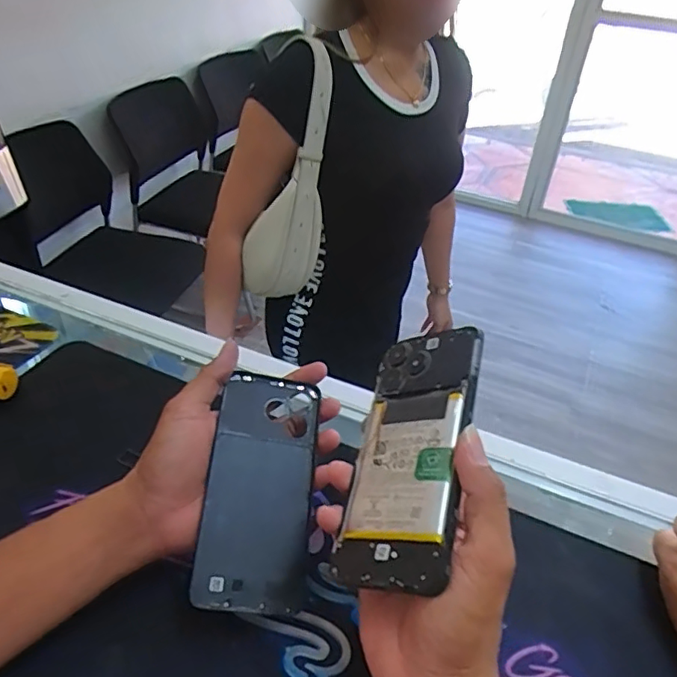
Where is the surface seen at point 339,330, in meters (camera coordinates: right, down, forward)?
(0.002, -0.014, 1.024)

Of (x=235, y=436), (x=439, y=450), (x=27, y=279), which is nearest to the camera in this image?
(x=439, y=450)

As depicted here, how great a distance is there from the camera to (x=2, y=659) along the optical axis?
1.091 feet

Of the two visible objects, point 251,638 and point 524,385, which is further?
point 524,385

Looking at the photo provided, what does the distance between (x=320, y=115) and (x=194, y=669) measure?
67.1 centimetres

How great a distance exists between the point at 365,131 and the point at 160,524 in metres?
0.646

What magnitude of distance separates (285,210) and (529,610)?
611 mm

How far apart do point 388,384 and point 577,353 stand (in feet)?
6.981

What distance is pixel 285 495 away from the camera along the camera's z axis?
0.412 meters

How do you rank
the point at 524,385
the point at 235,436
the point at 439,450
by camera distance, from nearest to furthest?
the point at 439,450
the point at 235,436
the point at 524,385

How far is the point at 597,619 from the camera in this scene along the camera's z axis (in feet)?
1.319

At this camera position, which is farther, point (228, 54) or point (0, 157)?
point (228, 54)

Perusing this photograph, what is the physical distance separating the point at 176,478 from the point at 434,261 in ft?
2.943

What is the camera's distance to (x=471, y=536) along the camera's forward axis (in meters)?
0.283

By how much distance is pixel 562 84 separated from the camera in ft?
8.110

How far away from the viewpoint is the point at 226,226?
35.72 inches

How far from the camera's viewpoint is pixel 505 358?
85.29 inches

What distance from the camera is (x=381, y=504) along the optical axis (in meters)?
0.319

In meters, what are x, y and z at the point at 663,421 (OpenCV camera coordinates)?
(1.089, 0.279, 1.896)

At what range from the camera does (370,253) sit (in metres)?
0.973

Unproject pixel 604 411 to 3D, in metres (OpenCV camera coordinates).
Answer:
(0.901, 0.246, 1.913)

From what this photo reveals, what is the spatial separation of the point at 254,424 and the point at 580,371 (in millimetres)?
2009

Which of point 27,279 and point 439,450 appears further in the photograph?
point 27,279
